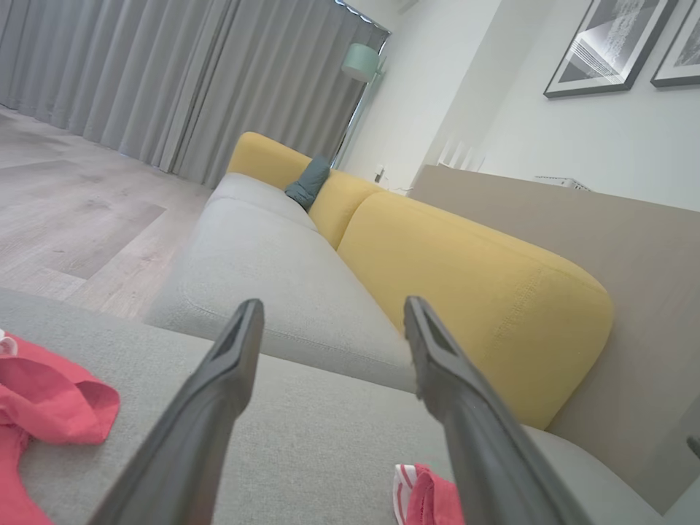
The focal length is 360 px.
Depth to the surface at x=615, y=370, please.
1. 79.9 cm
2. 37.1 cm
1.
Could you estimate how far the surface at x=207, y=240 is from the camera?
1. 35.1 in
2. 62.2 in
1.
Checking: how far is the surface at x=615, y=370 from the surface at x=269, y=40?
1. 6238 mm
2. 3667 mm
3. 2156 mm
2.
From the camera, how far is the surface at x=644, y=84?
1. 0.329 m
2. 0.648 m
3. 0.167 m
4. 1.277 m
4.
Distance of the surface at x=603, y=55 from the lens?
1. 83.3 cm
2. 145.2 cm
2.
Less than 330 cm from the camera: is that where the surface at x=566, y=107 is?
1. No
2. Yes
2.
